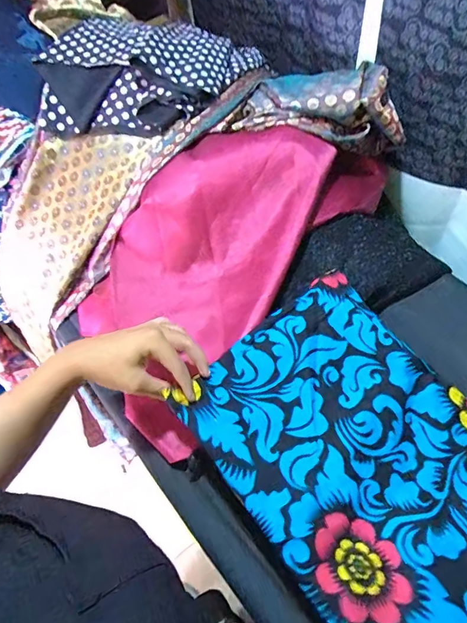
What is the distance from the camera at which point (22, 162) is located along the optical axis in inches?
23.98

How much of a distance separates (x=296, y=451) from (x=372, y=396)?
0.321ft

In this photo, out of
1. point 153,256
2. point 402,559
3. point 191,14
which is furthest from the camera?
point 191,14

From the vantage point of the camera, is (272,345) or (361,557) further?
(272,345)

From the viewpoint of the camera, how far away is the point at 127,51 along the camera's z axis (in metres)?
0.619

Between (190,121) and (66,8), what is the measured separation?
388 mm

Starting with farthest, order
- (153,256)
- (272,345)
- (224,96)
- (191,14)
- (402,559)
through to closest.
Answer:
(191,14) → (224,96) → (153,256) → (272,345) → (402,559)

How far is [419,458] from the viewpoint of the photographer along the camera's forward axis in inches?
16.09

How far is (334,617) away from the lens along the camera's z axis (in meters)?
0.328

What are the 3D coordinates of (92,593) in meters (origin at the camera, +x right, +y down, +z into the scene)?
(-0.078, 0.156, 0.229)

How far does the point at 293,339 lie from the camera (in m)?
0.447

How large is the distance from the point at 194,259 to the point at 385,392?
290mm

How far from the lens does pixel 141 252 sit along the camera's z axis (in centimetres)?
55.7

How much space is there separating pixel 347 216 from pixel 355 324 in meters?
0.215

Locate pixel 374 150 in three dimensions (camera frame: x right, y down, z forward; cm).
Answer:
(24.0, -27.5, 69.3)

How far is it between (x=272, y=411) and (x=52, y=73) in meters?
0.582

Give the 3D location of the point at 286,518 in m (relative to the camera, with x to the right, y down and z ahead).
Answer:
(0.047, 0.183, 0.362)

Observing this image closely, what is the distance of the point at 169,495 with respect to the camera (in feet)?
1.518

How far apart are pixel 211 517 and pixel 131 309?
27.8 centimetres

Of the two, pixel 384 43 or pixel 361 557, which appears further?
pixel 384 43

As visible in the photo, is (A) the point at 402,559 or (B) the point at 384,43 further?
(B) the point at 384,43

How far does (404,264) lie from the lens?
22.07 inches

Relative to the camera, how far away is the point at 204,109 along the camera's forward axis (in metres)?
0.599
